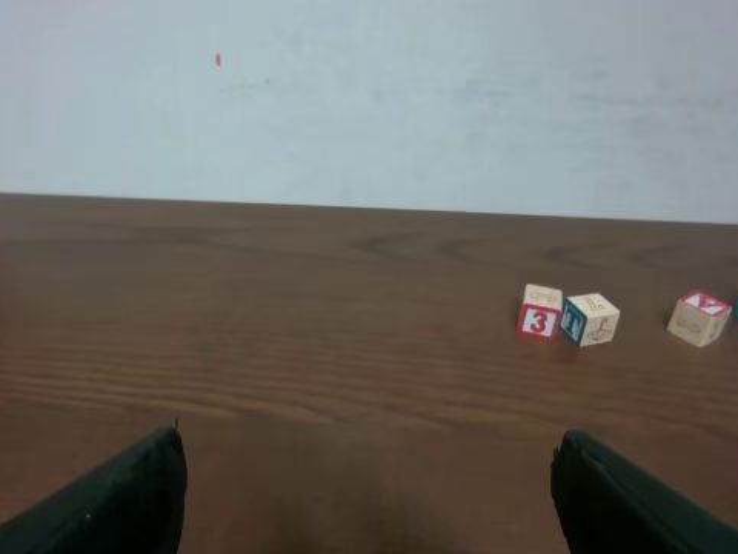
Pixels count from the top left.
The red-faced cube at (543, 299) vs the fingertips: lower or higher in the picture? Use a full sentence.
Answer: In the picture, the red-faced cube at (543, 299) appears higher than the fingertips.
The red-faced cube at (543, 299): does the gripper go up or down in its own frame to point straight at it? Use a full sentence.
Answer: For pointing at the red-faced cube at (543, 299), the required vertical shift in the tool frame is down.
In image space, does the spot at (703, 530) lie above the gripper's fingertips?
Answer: No.
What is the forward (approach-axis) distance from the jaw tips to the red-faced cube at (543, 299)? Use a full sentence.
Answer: Projected onto the approach axis, the distance from the fingertips to the red-faced cube at (543, 299) comes to 0.280 metres.
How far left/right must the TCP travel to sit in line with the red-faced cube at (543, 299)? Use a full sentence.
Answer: The TCP must translate sideways to align with the red-faced cube at (543, 299), by 0.137 metres right.
